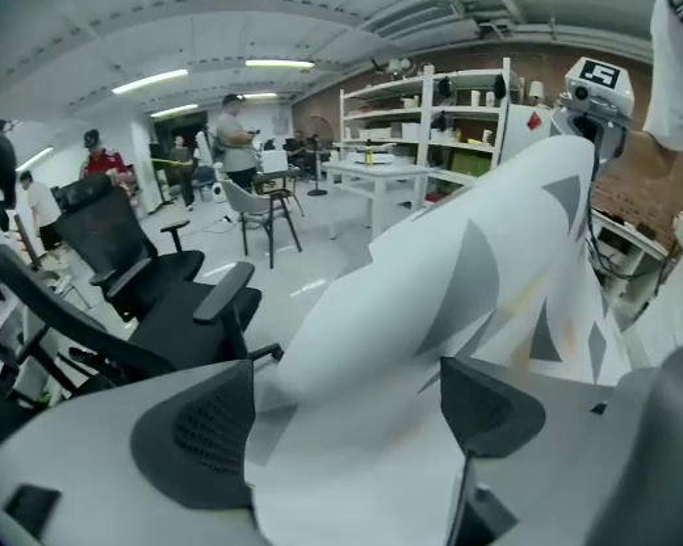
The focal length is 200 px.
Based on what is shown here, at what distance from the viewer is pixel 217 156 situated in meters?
1.868

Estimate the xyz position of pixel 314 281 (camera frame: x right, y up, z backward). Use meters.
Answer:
(-0.214, -0.068, -1.581)

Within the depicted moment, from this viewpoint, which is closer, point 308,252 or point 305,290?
point 305,290

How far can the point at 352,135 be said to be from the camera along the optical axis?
315.1cm

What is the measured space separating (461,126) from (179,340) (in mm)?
3333

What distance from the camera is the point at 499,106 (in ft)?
4.042

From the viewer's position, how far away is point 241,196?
51.32 inches

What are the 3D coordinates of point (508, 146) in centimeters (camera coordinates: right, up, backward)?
(164.7, 124.8, -135.3)

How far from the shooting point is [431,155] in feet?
7.326

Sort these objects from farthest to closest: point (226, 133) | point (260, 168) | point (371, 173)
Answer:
point (260, 168) > point (226, 133) > point (371, 173)

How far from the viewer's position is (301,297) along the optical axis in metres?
1.450

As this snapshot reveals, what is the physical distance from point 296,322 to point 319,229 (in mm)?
1367

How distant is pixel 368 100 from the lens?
287.1 centimetres

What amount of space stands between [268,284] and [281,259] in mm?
353

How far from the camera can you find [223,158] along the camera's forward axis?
187.0 centimetres

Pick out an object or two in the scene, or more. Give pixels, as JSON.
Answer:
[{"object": "cloth", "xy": [468, 269]}]

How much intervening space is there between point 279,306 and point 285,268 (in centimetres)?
45.0

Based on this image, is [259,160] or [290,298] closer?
[290,298]
